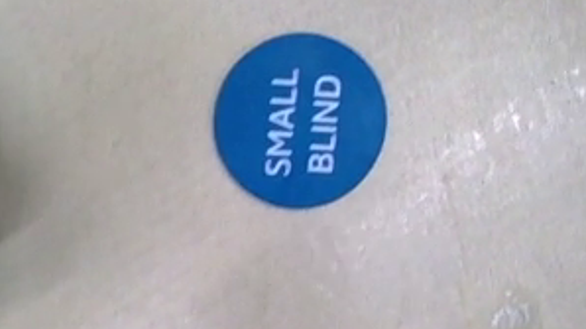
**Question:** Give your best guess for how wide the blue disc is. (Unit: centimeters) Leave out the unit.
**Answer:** 4.9

